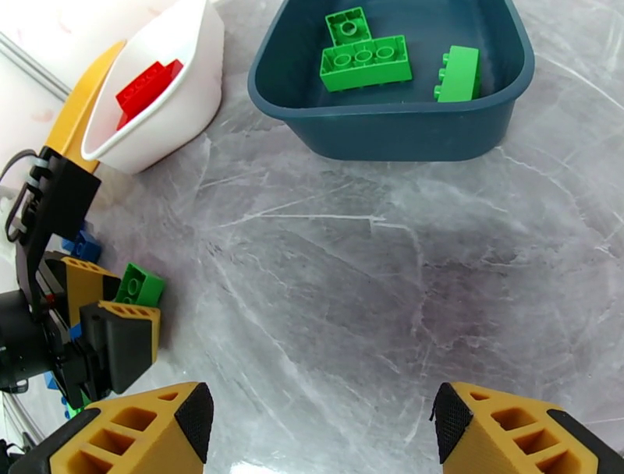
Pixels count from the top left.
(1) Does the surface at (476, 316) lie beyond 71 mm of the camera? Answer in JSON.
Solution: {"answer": true}
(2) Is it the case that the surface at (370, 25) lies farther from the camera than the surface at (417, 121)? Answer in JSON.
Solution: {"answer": true}
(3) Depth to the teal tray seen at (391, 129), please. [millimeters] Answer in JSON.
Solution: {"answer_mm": 149}
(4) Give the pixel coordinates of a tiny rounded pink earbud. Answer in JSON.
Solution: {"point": null}
